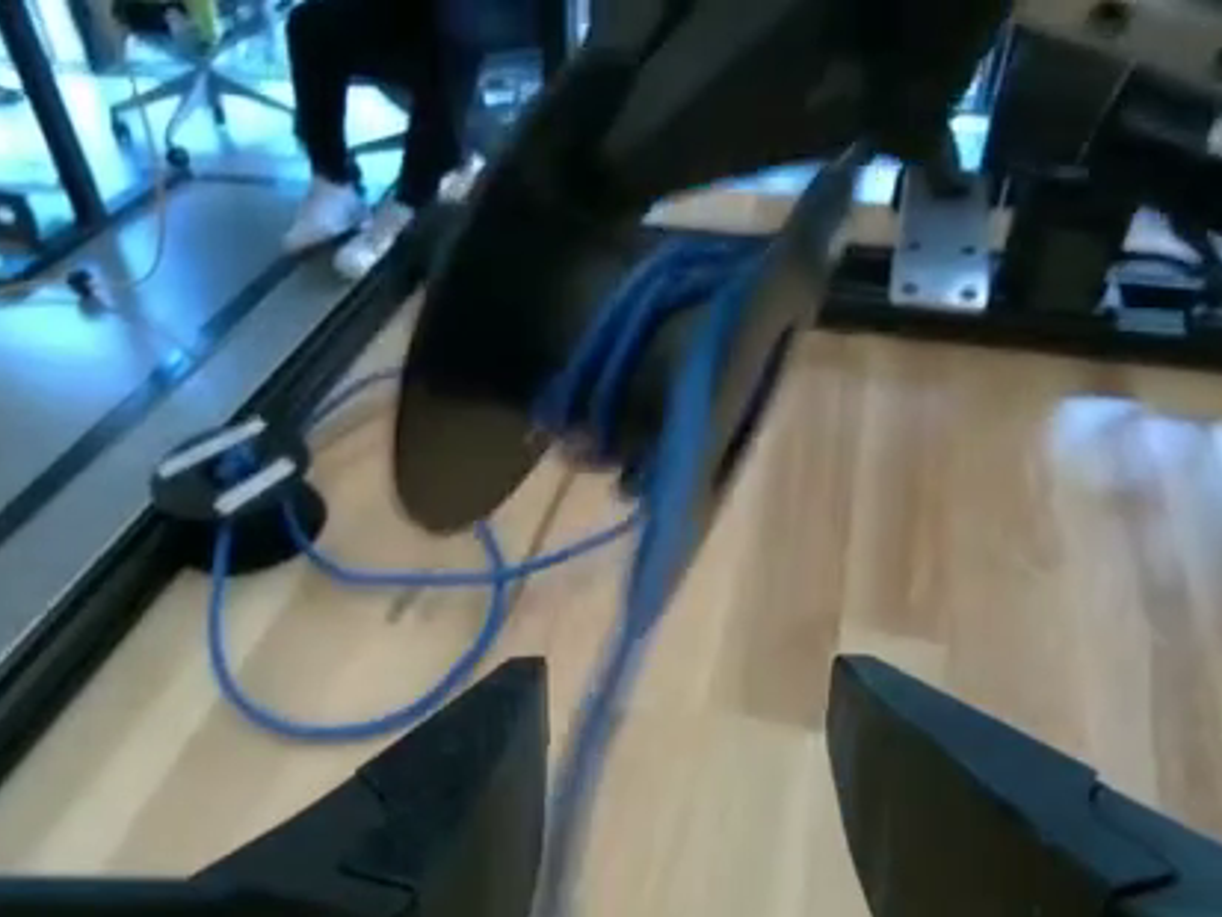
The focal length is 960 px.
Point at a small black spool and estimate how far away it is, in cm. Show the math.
Location: (190, 486)
Endpoints: (170, 524), (306, 476)
Apparent span = √((306 − 170)² + (524 − 476)²) = 144 px
True span ≈ 5.9 cm
Depth = focal length × true span ÷ apparent span = 960 × 5.9 ÷ 144 = 39.3 cm
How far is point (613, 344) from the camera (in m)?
0.122
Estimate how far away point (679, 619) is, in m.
0.383
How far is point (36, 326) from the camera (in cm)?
250.0
